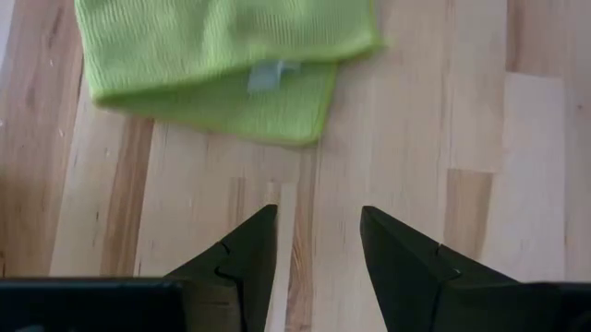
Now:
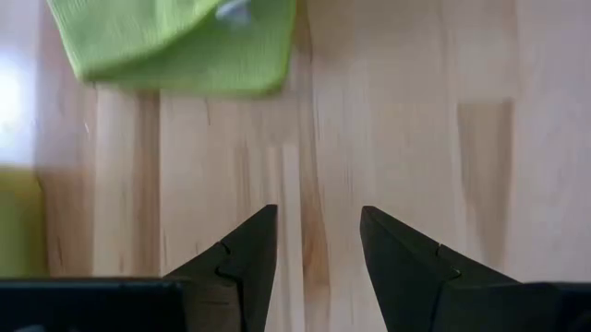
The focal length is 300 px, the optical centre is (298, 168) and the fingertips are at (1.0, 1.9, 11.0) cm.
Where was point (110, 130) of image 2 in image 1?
[90, 146]
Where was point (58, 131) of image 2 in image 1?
[24, 136]
